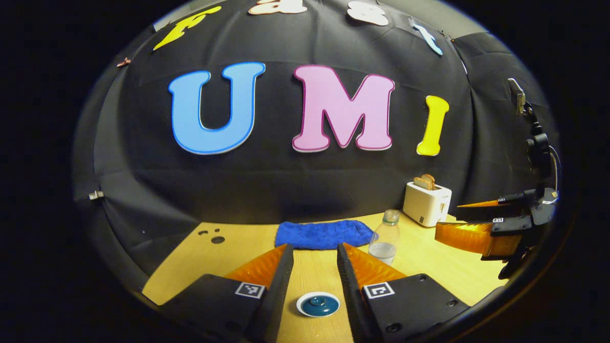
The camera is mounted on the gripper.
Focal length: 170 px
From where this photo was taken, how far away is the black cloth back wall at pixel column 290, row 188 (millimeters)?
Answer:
The depth of the black cloth back wall at pixel column 290, row 188 is 495 mm.
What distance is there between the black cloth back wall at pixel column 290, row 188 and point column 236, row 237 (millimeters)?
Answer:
The Euclidean distance from the black cloth back wall at pixel column 290, row 188 to point column 236, row 237 measures 275 mm.
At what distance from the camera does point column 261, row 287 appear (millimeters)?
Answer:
By my estimate, point column 261, row 287 is 65 mm from the camera.
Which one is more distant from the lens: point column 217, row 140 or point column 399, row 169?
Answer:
For point column 217, row 140 versus point column 399, row 169, the deeper object is point column 399, row 169.
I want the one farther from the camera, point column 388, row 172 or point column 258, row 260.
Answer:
Out of point column 388, row 172 and point column 258, row 260, the one further from the camera is point column 388, row 172.
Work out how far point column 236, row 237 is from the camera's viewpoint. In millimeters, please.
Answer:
Point column 236, row 237 lies at roughly 478 mm from the camera.
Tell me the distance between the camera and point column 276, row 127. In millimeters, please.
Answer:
Seen from the camera, point column 276, row 127 lies at a depth of 424 mm.
